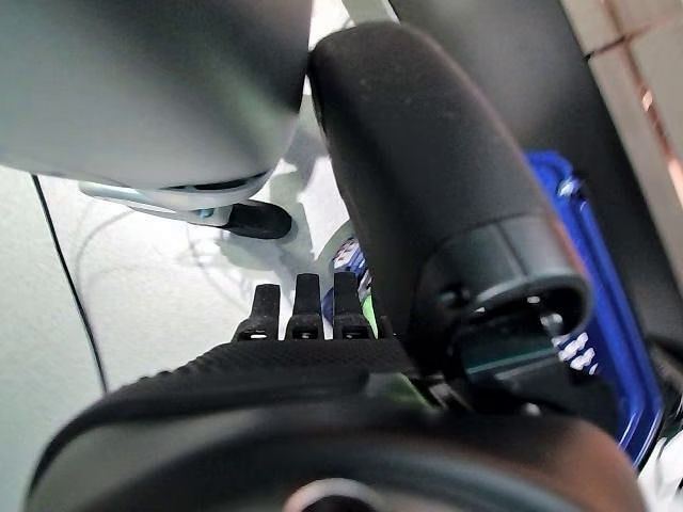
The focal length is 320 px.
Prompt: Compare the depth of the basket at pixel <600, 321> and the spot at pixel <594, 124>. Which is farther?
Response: The basket at pixel <600, 321>.

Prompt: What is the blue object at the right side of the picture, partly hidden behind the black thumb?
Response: It is a blue basket with openings in it.

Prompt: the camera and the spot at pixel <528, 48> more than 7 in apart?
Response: Yes.

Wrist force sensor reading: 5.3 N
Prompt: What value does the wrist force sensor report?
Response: 5.3 N

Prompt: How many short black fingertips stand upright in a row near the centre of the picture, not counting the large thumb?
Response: There are three short black fingertips in the row.

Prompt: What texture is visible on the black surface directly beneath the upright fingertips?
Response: The surface has a fine, bumpy, mesh-like texture.

